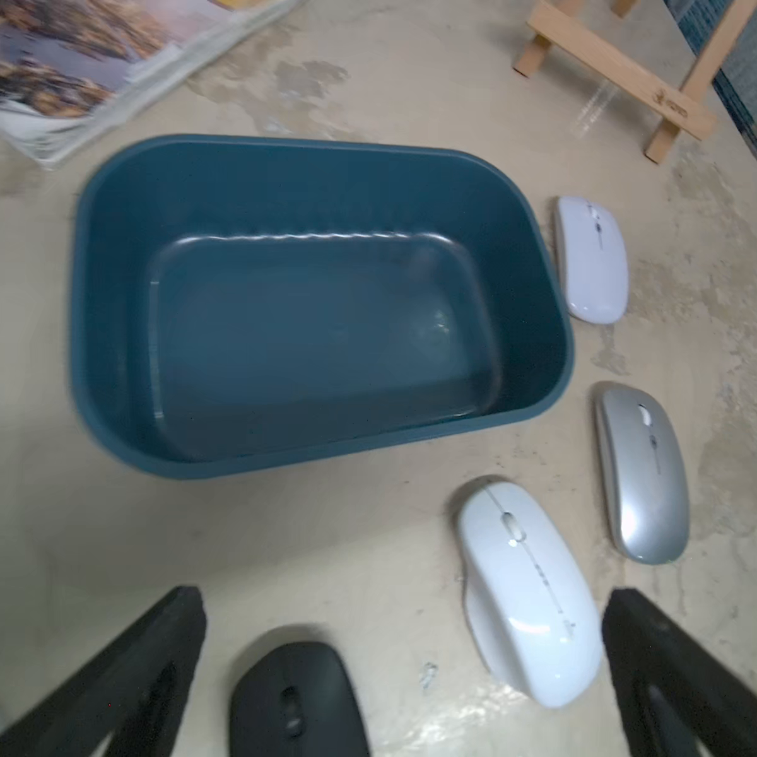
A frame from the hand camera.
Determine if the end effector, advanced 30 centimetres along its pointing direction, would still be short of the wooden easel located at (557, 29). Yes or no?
yes
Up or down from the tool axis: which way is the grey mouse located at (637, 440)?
down
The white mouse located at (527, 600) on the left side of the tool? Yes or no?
no
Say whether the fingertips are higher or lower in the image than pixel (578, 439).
lower
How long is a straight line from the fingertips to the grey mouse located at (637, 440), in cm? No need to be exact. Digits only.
25
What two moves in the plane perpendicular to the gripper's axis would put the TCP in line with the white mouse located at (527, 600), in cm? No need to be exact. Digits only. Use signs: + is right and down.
[+6, +11]
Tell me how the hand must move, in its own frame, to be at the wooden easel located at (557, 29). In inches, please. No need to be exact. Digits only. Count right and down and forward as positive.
[+5, -6, +15]
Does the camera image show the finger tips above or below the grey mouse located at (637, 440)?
below
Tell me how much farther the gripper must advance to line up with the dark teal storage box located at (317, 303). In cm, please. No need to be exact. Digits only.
19
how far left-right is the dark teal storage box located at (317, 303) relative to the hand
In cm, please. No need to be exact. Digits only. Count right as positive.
-6
